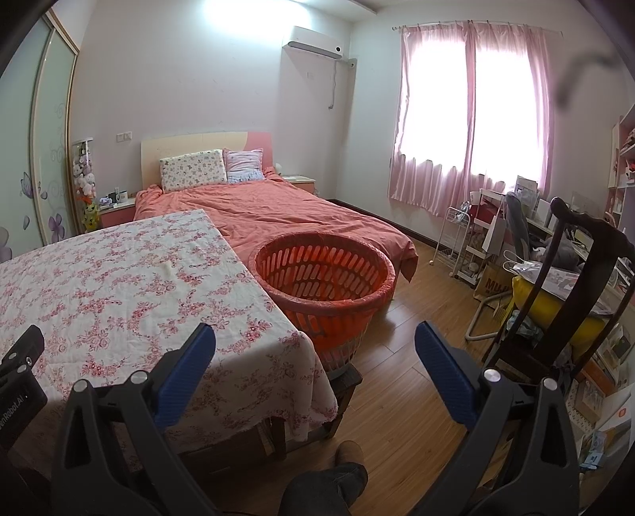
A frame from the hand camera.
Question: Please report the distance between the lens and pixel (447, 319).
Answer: ~4.6 ft

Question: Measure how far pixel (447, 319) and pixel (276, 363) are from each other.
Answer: ~4.9 ft

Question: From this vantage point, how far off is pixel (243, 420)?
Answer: ~0.9 ft

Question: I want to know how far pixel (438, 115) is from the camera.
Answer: ~6.5 ft

